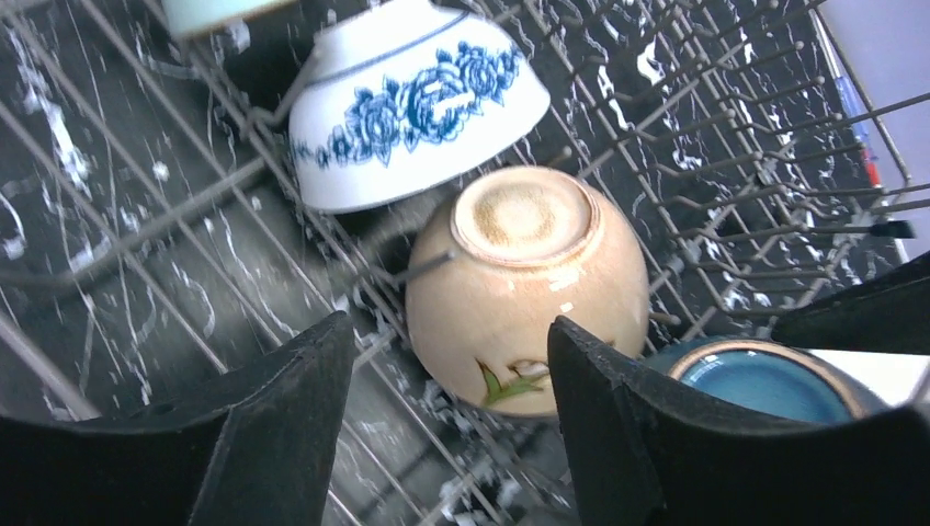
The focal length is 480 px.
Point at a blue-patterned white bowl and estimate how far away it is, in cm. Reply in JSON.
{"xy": [424, 95], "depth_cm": 16.0}
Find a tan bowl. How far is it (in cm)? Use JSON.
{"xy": [541, 238], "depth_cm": 18.3}
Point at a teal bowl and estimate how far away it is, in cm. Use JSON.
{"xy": [760, 375], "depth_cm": 16.5}
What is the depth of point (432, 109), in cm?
16.0
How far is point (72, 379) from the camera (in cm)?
22.3
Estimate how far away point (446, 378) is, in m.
0.201
